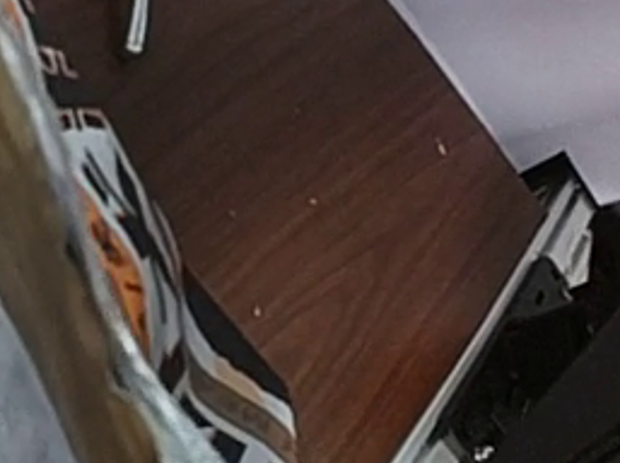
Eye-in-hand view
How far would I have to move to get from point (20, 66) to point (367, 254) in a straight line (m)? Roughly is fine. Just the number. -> 0.45
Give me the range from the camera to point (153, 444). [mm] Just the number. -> 85
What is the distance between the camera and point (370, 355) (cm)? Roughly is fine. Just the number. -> 49
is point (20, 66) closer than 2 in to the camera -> no
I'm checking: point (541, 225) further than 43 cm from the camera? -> yes
